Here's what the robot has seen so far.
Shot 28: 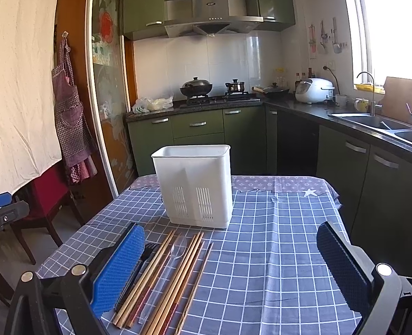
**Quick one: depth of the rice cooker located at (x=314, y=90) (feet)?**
About 4.6 ft.

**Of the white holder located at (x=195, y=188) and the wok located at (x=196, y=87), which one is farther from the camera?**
The wok.

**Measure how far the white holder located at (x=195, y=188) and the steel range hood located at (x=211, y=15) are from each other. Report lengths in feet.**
About 6.6 ft.

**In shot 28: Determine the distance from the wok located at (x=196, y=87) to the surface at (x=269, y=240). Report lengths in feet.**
About 5.9 ft.

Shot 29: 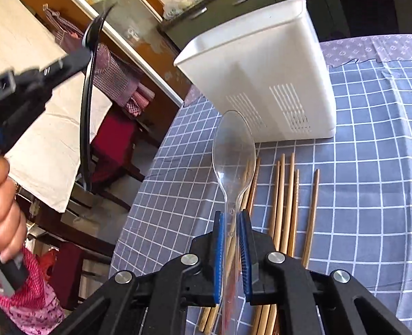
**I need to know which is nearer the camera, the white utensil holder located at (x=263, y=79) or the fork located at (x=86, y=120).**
The fork.

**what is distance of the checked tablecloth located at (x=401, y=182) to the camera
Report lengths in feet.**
About 0.5 ft.

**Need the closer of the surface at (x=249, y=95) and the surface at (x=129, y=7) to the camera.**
The surface at (x=249, y=95).

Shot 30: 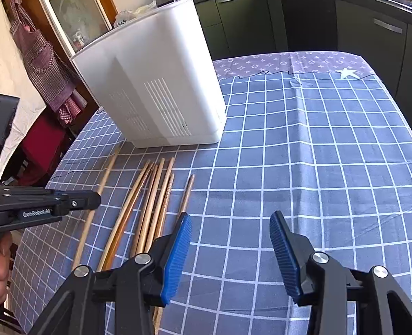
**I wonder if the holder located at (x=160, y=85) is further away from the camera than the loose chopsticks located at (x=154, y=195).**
No.

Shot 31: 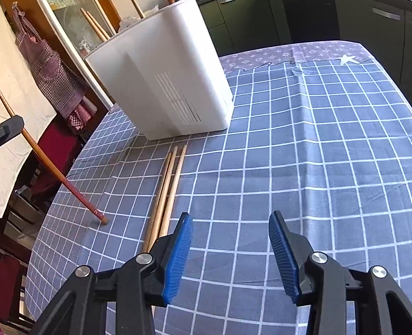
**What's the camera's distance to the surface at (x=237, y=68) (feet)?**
About 1.1 ft.

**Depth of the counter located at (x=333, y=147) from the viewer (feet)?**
About 0.6 ft.

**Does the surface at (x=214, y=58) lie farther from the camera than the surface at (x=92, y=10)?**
No.

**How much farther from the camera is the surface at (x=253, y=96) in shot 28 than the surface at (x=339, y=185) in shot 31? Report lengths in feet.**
5.9 ft.

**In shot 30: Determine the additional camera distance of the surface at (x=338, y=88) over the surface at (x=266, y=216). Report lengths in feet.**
About 0.2 ft.

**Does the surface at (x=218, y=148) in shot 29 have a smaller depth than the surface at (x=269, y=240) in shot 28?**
Yes.

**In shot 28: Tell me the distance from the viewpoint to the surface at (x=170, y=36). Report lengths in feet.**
About 6.3 ft.

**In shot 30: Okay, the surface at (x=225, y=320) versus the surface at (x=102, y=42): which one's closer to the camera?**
The surface at (x=225, y=320).

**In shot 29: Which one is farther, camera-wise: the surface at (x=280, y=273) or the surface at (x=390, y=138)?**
The surface at (x=390, y=138).

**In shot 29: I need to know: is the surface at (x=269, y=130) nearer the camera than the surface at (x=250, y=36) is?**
No.

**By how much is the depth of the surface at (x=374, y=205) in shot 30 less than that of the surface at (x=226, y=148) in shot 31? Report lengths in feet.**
0.3 ft.

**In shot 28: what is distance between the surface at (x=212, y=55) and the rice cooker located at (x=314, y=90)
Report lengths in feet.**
About 4.0 ft.

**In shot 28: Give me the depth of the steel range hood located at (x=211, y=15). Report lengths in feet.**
About 5.5 ft.

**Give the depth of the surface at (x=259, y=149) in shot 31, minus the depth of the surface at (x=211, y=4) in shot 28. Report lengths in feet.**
-4.7 ft.

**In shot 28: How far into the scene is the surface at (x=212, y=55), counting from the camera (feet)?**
About 6.9 ft.

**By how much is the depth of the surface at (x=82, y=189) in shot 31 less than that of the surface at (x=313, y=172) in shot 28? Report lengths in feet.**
2.8 ft.

